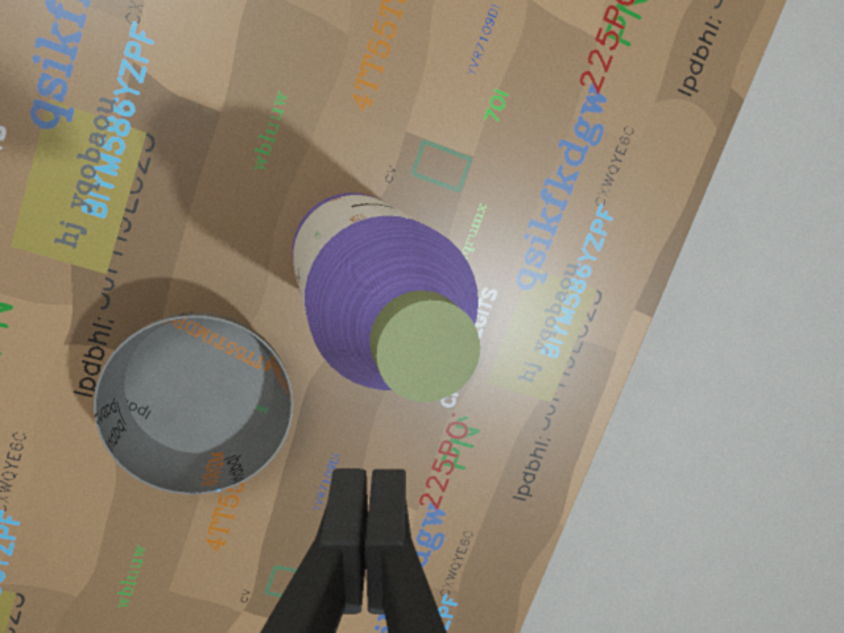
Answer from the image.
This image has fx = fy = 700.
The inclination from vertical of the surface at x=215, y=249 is 90°.
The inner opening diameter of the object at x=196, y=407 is 86mm.
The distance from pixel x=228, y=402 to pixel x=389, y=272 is 173mm.
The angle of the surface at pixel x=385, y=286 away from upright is 27°.
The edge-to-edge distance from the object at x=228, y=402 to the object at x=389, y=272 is 26mm.
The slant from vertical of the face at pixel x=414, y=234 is 27°.
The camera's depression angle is 71°.
